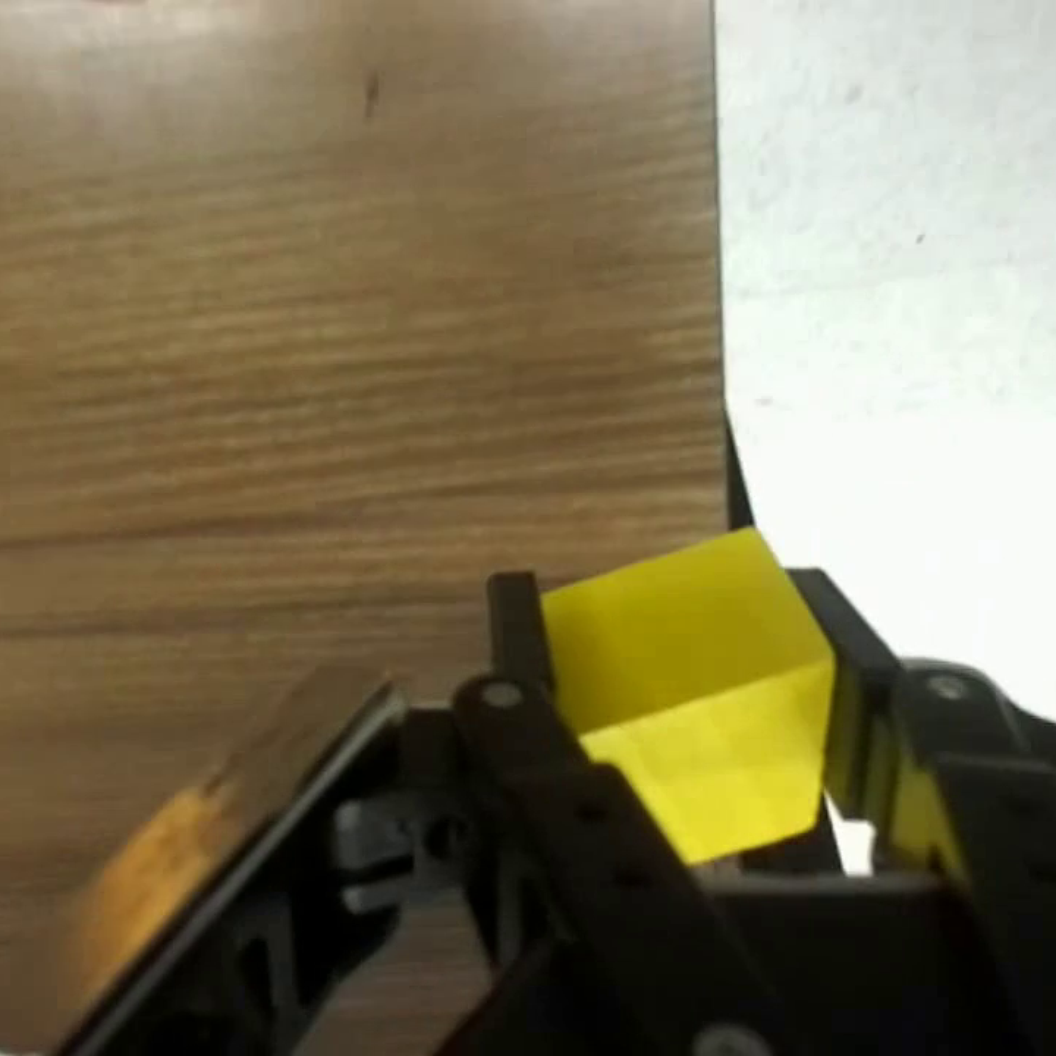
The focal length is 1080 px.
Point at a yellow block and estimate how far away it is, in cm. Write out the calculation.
Position in the image: (691, 650)
Edge pixels: (656, 559), (747, 848)
Apparent size = √((747 − 656)² + (848 − 559)²) = 303 px
Actual size ≈ 4.3 cm
Depth = focal length × actual size / apparent size = 1080 × 4.3 / 303 = 15.3 cm
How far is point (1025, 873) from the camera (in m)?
0.09
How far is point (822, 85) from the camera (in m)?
0.89
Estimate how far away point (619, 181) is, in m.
0.23
